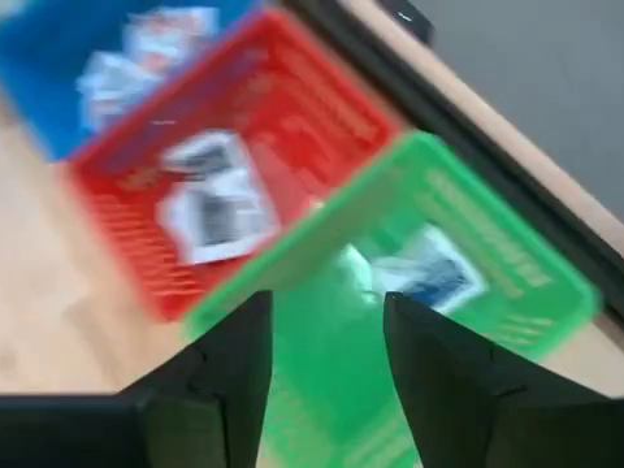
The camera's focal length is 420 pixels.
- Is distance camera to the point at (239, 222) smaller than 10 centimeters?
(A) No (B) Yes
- (A)
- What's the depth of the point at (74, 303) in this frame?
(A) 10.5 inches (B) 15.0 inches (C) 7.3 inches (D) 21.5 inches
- (A)
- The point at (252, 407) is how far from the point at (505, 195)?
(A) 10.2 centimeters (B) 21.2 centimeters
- (B)
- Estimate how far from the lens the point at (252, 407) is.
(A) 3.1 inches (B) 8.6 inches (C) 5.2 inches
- (A)
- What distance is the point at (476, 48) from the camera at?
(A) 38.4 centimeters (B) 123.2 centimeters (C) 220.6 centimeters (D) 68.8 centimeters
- (B)
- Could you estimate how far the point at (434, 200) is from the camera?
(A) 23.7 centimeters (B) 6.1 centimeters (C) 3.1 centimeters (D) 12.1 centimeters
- (A)
